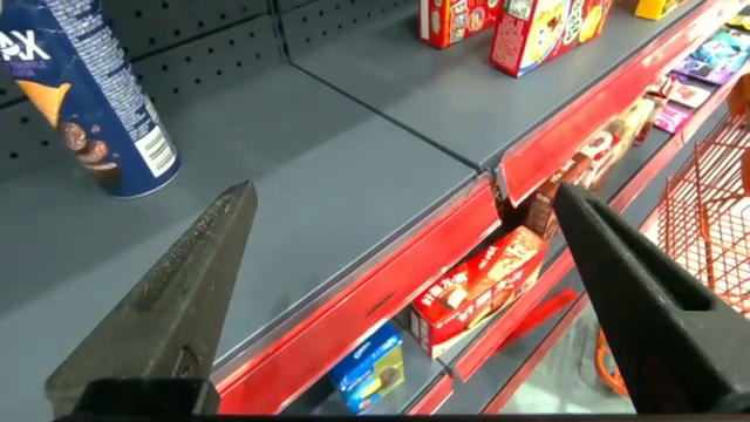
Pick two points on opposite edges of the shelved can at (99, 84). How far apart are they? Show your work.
True size ≈ 6.3 cm
Edge pixels: (42, 114), (131, 68)
Size in the image = √((131 − 42)² + (114 − 68)²) = 100 px
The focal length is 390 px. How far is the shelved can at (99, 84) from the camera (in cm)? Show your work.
Depth = focal length × true size / size in the image = 390 × 6.3 / 100 = 24.6 cm
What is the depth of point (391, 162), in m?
0.32
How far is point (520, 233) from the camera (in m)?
0.64
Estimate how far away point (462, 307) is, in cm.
56.7
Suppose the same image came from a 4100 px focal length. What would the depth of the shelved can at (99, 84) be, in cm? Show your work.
Depth = focal length × true size / size in the image = 4100 × 6.3 / 100 = 258.3 cm
